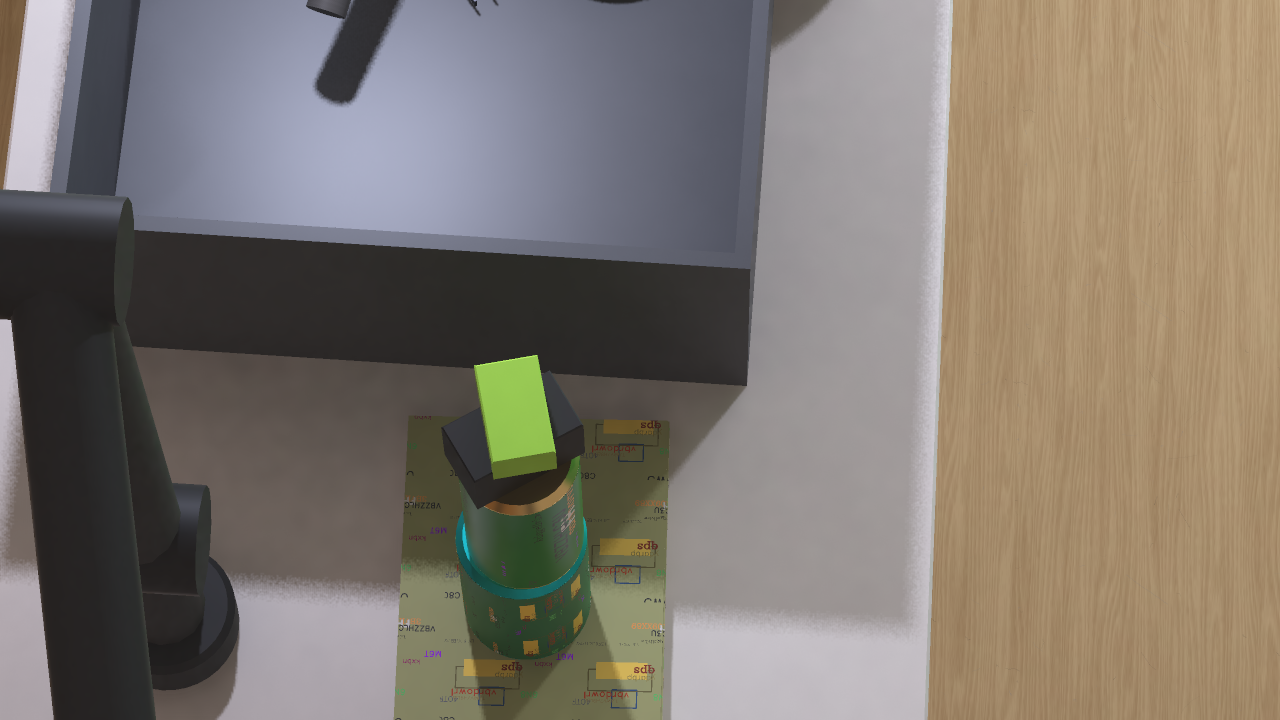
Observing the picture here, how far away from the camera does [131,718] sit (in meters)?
2.190

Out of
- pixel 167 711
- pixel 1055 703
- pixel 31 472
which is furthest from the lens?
pixel 1055 703

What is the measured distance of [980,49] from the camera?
3774mm

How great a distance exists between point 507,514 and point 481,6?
19.37 inches

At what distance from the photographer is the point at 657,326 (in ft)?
8.906

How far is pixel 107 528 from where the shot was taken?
2200mm

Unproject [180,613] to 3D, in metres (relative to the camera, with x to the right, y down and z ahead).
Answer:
(-0.261, 0.144, 2.655)

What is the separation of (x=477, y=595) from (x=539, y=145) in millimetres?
342

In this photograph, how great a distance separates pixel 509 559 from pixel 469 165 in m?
0.364

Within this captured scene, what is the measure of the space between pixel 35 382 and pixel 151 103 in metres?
0.673

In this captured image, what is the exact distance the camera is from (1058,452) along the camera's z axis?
3.635 m

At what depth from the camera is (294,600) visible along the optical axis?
107.72 inches

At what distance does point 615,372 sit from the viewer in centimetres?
278.2

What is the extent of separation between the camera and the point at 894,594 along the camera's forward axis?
2.734 metres

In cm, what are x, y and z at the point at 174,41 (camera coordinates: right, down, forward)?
(-28.7, -19.6, 287.8)

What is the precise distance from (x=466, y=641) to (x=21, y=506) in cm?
28.0

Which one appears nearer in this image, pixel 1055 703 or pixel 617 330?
pixel 617 330

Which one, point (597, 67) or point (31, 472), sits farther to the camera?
point (597, 67)

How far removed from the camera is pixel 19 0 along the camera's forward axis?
380.0 cm

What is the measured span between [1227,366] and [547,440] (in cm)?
132.4

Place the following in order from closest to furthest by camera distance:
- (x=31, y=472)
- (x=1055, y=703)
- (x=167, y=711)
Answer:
(x=31, y=472)
(x=167, y=711)
(x=1055, y=703)

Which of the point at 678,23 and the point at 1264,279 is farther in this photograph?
the point at 1264,279

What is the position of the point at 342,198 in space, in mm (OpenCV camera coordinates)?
(-180, -98, 2834)
